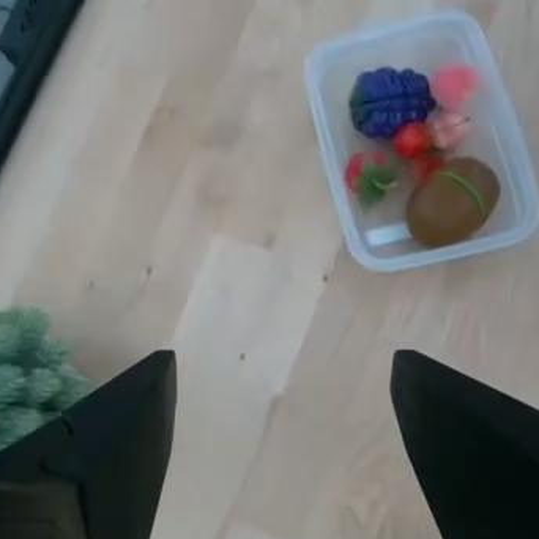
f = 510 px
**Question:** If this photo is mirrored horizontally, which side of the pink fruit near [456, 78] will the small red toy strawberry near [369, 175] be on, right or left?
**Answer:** Right

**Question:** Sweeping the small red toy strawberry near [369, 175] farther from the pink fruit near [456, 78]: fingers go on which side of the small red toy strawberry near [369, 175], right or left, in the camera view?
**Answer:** Right

